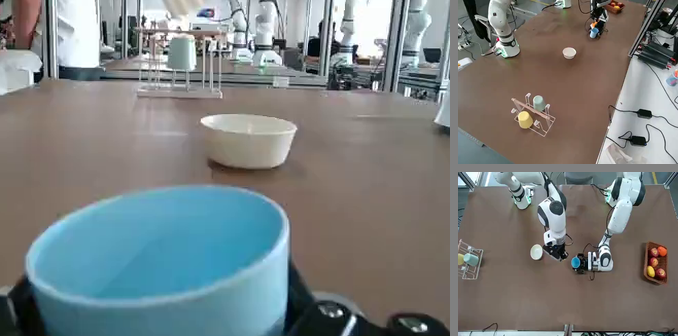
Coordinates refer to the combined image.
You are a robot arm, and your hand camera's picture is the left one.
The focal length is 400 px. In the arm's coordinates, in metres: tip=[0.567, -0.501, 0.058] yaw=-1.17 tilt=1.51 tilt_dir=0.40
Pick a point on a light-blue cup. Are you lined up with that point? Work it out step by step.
Light-blue cup: at (163, 270)
Where the gripper would land if lowered vertically: (169, 256)
Error right in the image ~ -0.001 m
Error up in the image ~ -0.008 m
Image right, in the arm's axes = (cos(yaw), sin(yaw)) = (cos(-1.17), sin(-1.17)) = (0.390, -0.921)
Image up, in the arm's axes = (-sin(yaw), cos(yaw)) = (0.921, 0.390)
Move = error right * image right + error up * image up = -0.001 * (0.390, -0.921) + (-0.008) * (0.921, 0.390) = (-0.008, -0.002) m
Target = tip + move = (0.567, -0.501) + (-0.008, -0.002) = (0.559, -0.503) m
Distance to move = sqrt((-0.008)**2 + (-0.002)**2) = 0.008 m
Lined up (within 0.02 m)? 0.008 < 0.02, so yes
